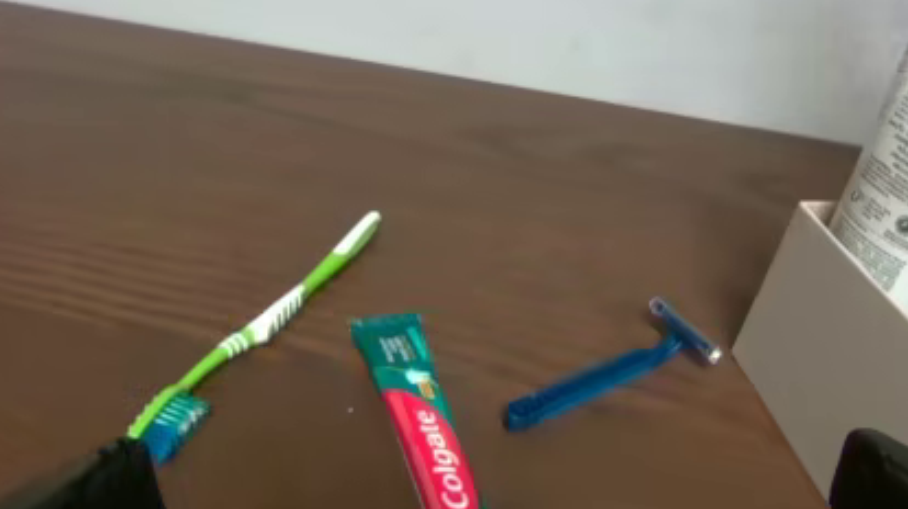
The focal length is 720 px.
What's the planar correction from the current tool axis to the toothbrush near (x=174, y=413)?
left 11.9 centimeters, down 11.8 centimeters

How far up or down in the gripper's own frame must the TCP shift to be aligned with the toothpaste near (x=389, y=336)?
down 11.9 centimeters

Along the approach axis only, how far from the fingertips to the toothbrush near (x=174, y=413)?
about 14.5 centimeters

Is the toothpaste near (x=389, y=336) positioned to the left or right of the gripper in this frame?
left

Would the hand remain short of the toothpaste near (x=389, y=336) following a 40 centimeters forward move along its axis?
no

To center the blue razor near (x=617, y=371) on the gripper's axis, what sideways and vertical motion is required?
right 6.4 centimeters, down 13.9 centimeters

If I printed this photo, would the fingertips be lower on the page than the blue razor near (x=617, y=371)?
yes

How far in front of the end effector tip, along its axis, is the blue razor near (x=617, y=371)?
about 19.8 centimeters

